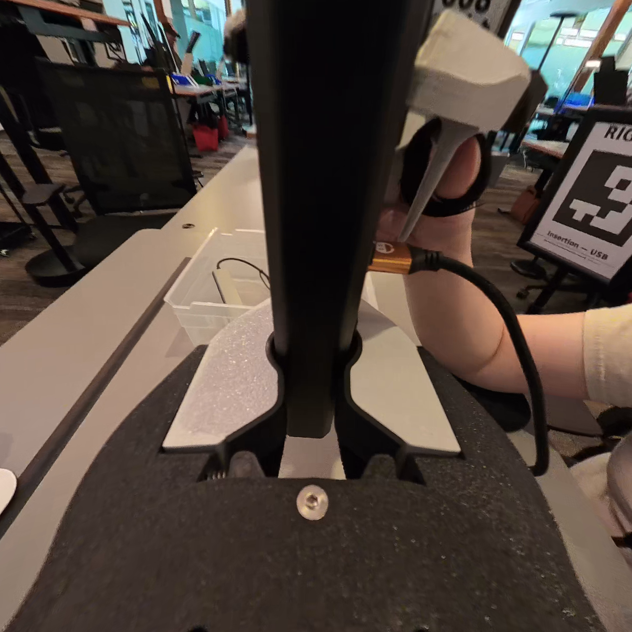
The spot at x=527, y=404 is it farther from camera than the spot at x=395, y=386?
Answer:
Yes
Length of the straight line joining the spot at x=181, y=269 and the spot at x=527, y=404 (cm)?
Answer:
Approximately 63.8 centimetres
Let me know the depth of the spot at x=5, y=208. Use cm.
Answer:
Approximately 225.0 centimetres
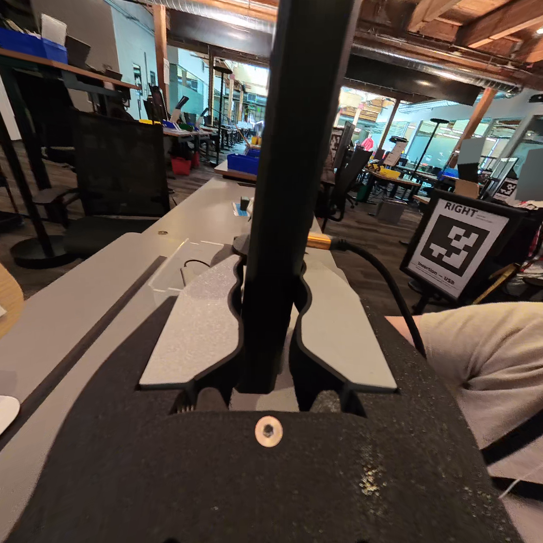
The spot at x=280, y=21 is it farther from camera than the spot at x=103, y=171?
Answer:
No
Length of the straight line joining the spot at x=303, y=19 and the spot at x=280, y=21 (cm)?
Answer:
Approximately 0.7 centimetres
Let me know the depth of the spot at x=97, y=428. Use cm.
Answer:
Approximately 5.3 centimetres
